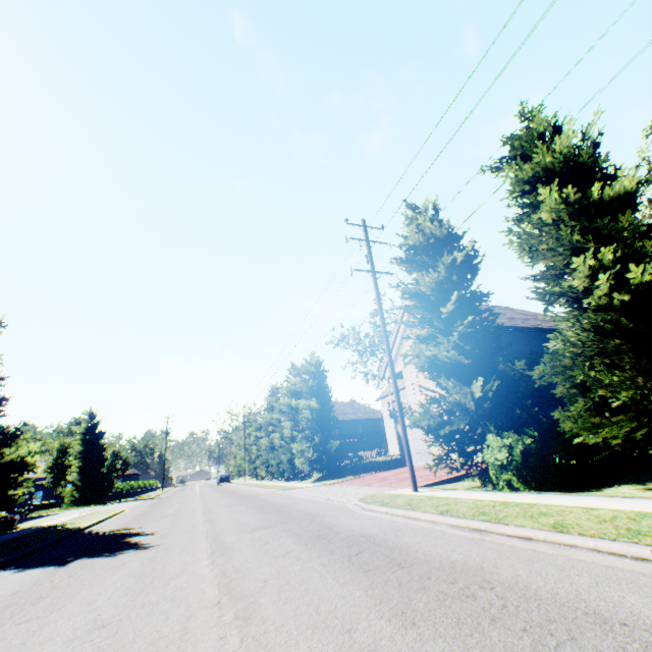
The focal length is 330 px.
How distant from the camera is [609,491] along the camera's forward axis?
781 cm

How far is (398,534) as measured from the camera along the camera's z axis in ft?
20.1

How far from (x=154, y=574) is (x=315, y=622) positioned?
12.4 feet

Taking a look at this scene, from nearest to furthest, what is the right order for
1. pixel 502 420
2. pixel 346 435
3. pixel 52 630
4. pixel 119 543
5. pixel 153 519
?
pixel 52 630, pixel 119 543, pixel 502 420, pixel 153 519, pixel 346 435

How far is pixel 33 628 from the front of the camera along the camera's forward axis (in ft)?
12.3

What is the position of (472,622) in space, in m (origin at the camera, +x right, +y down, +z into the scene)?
(1.23, 2.50, 2.75)

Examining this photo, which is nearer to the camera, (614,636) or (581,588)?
(614,636)

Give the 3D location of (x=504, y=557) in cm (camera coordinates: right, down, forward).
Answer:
(232, 301, 423)

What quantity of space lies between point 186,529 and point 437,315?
11696 millimetres

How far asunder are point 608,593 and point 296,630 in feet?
9.44

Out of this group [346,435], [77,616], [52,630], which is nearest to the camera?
[52,630]

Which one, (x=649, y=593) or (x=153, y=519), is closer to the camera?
(x=649, y=593)

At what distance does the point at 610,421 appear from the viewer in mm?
7465

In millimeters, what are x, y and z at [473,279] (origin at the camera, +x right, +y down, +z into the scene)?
(6153, -1937, 13625)

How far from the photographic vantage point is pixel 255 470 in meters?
49.5

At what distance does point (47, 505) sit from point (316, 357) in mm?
35806

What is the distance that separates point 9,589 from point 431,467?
34.4 ft

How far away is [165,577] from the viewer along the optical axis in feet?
16.8

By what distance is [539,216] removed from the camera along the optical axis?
8727 millimetres

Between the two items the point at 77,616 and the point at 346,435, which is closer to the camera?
the point at 77,616

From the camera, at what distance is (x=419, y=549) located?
5.01 metres

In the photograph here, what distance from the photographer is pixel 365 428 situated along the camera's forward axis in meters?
62.7

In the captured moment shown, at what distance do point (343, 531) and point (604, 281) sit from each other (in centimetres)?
784
